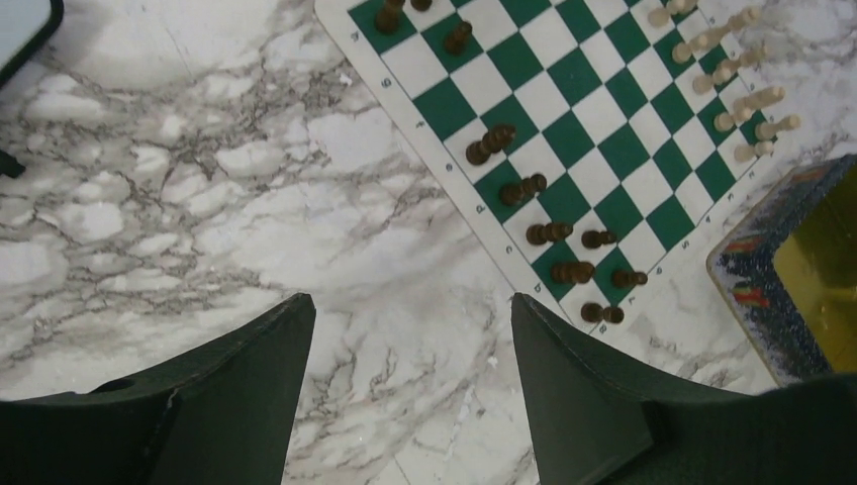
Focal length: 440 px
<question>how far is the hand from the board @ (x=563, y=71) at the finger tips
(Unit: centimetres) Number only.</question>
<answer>28.3</answer>
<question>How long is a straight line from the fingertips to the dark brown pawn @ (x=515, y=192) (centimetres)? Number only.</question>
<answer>18.4</answer>
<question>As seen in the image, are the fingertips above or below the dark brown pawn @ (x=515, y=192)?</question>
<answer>below</answer>
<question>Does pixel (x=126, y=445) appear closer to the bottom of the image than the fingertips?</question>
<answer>yes</answer>
